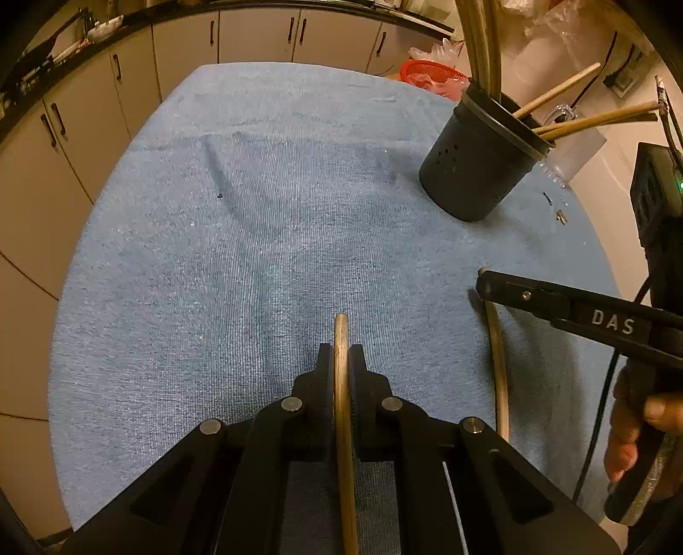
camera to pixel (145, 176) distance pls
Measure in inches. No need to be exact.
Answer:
6 in
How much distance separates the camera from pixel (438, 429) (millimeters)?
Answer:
69 mm
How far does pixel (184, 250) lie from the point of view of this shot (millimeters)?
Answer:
133 mm
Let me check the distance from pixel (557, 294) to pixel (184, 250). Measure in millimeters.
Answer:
206 mm
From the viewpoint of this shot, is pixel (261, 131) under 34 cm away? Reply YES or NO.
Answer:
YES
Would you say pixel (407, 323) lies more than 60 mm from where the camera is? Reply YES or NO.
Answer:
YES
